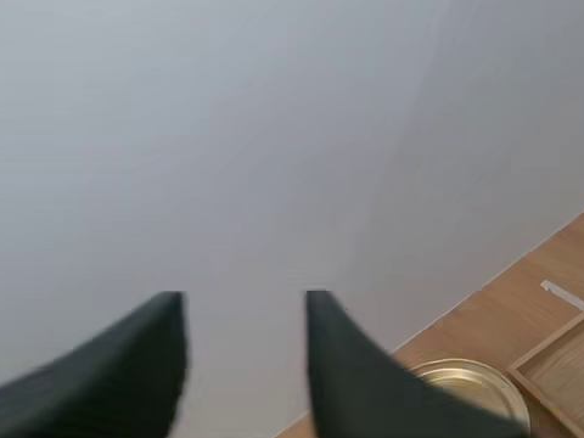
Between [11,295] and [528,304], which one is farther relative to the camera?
[528,304]

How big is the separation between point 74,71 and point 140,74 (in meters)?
0.060

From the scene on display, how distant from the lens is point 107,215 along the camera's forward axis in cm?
50.4

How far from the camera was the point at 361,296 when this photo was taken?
2.107 feet

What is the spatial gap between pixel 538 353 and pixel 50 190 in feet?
1.812

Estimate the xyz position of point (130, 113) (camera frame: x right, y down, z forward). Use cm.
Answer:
(-16.2, -10.6, 47.1)

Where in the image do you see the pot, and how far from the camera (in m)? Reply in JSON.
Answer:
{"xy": [471, 382], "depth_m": 0.500}

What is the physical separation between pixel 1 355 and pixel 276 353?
1.044 feet

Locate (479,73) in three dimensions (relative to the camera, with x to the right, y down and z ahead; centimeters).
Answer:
(23.3, -18.1, 57.5)

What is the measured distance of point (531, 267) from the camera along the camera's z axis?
0.670 meters

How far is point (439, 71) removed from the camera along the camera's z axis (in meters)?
0.559

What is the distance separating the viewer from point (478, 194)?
637 millimetres

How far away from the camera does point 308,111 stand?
0.530 meters

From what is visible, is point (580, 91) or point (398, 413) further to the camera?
point (580, 91)

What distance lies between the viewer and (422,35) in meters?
0.537

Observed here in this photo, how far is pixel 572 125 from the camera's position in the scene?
2.101 ft

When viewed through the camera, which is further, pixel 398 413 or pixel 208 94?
pixel 208 94

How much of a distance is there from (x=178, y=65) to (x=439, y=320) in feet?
1.616
